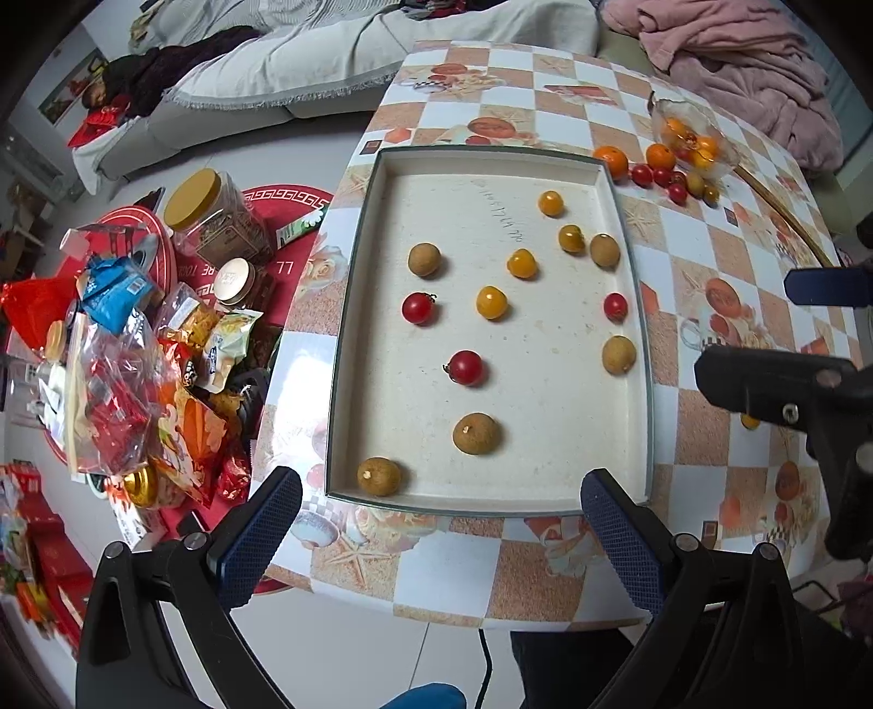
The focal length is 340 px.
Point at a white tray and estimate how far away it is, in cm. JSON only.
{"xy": [568, 419], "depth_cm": 22.3}
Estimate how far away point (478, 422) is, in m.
0.205
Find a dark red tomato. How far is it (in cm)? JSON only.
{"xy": [465, 365], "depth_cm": 21.6}
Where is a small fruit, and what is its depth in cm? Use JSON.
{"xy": [477, 432], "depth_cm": 20.2}
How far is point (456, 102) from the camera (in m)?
0.313
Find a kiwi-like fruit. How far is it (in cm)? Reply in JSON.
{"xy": [425, 257], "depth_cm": 23.5}
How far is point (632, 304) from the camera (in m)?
0.217
